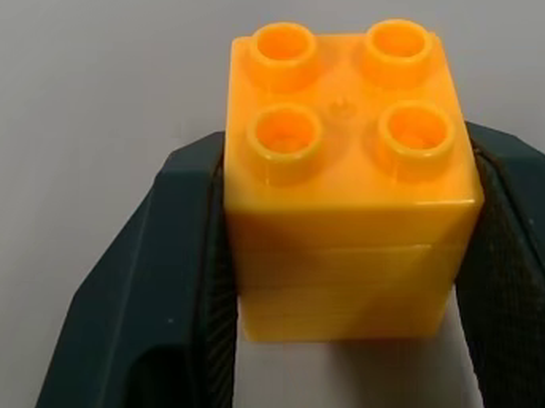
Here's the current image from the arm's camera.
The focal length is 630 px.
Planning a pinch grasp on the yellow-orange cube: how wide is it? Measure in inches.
About 1.2in.
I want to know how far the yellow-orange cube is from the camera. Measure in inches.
About 3.0in.
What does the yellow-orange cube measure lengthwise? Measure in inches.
About 1.8in.
